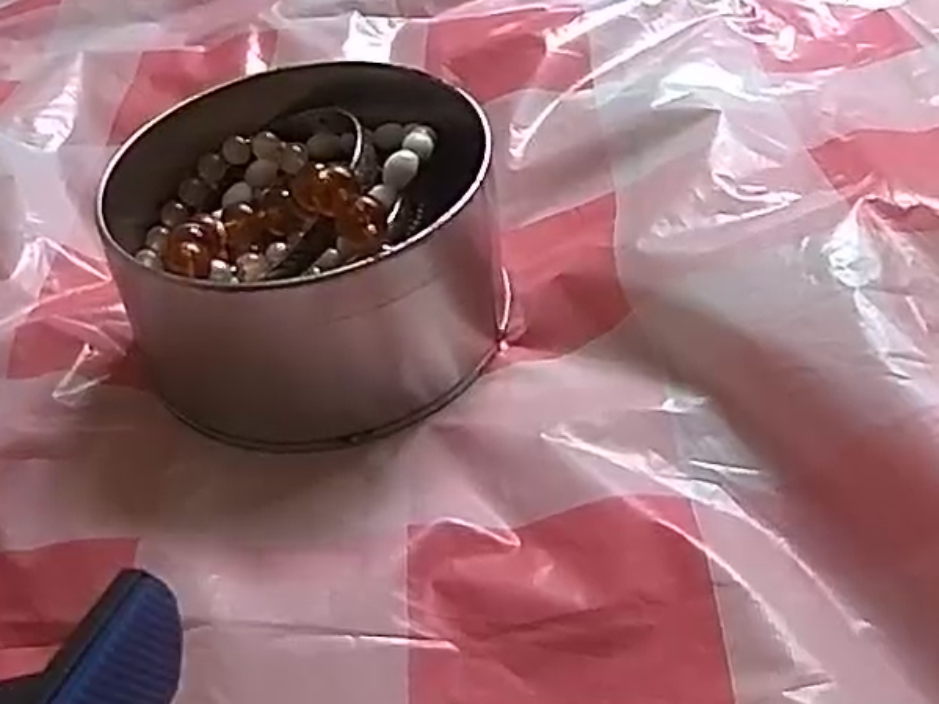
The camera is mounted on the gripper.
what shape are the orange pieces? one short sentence They look like round, glossy balls.
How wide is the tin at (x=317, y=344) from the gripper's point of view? I'd estimate 9 cm.
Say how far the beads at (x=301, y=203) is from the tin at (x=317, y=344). About 5 cm.
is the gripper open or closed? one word Open
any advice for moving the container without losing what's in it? Keep it upright and move it slowly, since it has no lid on and the contents could spill out.
